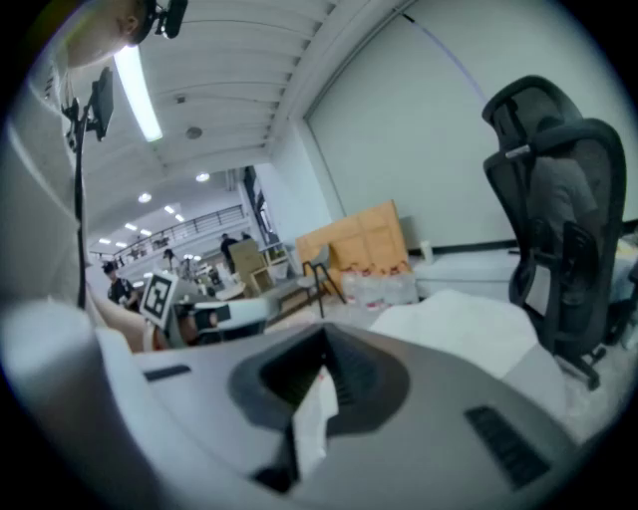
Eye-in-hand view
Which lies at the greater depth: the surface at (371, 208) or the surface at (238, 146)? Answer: surface at (238, 146)
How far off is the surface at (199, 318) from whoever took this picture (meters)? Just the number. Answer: 0.15
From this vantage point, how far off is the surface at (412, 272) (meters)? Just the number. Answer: 1.05
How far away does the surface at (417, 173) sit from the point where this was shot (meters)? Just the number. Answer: 1.04
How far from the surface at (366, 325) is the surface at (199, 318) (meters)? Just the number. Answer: 1.40
